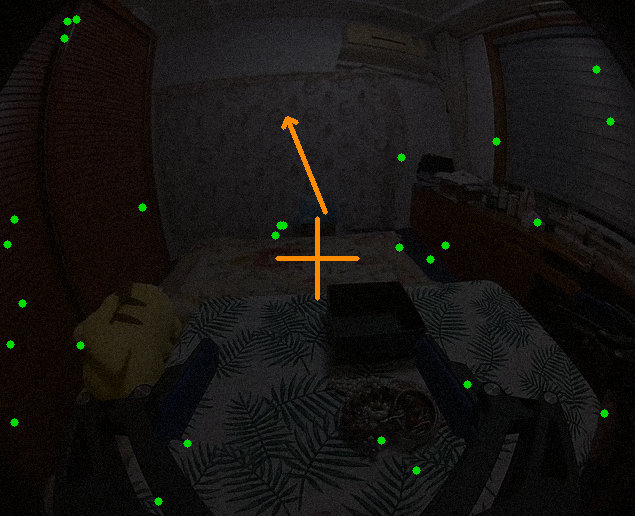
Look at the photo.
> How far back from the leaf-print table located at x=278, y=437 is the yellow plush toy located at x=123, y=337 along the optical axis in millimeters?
208
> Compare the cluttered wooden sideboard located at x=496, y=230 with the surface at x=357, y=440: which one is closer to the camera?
surface at x=357, y=440
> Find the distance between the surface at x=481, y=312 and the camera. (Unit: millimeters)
396
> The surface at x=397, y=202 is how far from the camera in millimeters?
2258
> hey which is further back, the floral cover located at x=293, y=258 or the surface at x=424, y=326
floral cover located at x=293, y=258
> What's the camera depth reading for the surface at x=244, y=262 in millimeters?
1263
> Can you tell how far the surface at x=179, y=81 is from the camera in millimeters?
1430
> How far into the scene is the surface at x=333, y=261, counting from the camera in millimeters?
1271
